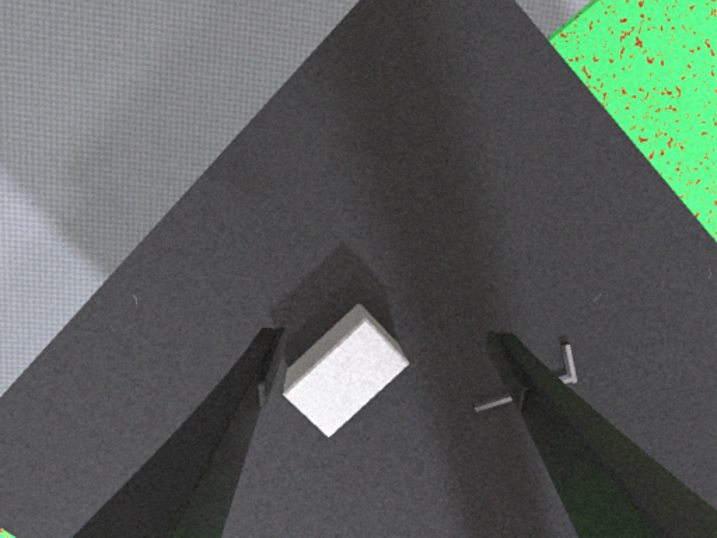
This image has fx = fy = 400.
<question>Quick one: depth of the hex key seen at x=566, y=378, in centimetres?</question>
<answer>26.5 cm</answer>
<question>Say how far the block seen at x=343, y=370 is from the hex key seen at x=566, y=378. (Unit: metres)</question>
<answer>0.155 m</answer>
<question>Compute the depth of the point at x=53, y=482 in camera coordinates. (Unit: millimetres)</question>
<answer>247 mm</answer>
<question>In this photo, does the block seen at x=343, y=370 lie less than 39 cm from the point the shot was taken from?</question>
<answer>Yes</answer>
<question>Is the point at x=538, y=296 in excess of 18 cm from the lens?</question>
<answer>Yes</answer>
